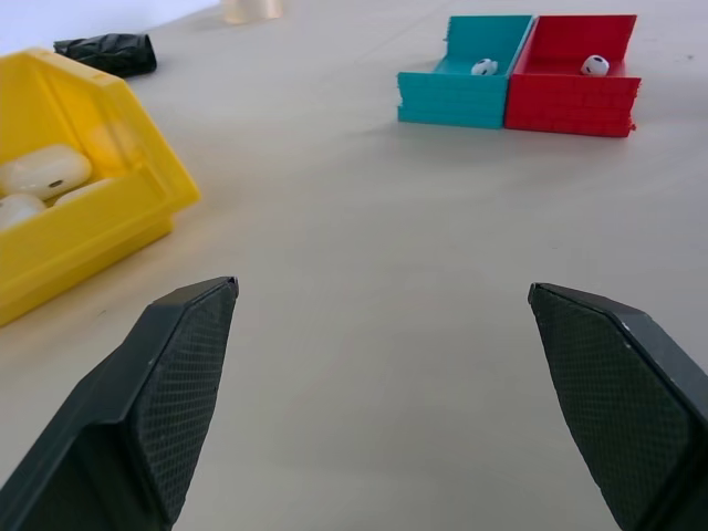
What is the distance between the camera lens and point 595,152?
256 mm

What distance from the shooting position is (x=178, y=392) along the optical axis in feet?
0.22

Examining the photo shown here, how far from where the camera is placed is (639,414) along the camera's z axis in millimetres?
65

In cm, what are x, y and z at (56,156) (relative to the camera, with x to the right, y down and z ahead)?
(-18.4, -6.9, 27.0)

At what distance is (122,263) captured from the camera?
23.0 cm

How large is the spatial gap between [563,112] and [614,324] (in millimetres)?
234

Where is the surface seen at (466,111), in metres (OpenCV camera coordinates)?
(0.077, -0.104, 0.289)

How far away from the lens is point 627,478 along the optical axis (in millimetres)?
66

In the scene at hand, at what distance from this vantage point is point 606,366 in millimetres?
72

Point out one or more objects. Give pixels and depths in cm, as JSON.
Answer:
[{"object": "teal tray", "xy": [459, 93], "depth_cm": 28.2}, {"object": "bright yellow plastic bin", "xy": [105, 211], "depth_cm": 19.4}]

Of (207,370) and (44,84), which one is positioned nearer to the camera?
(207,370)

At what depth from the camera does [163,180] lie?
20.7cm

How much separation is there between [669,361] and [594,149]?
234mm

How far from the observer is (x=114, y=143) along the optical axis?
240 millimetres

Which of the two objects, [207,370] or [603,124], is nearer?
[207,370]

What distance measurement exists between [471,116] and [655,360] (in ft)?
0.84

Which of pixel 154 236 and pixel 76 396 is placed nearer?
pixel 76 396

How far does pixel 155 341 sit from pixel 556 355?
7.6cm
